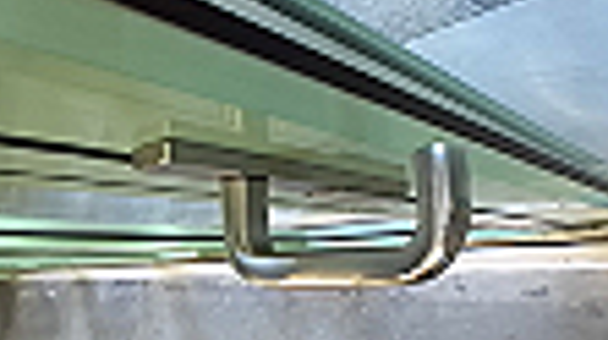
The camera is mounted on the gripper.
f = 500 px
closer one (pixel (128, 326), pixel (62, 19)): Pixel (62, 19)
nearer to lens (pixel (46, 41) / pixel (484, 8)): Pixel (46, 41)
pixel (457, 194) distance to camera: 17.3 centimeters
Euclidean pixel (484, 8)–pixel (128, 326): 206.6 centimeters
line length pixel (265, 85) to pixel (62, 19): 7.1 centimeters
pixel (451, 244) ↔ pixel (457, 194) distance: 1.8 centimeters
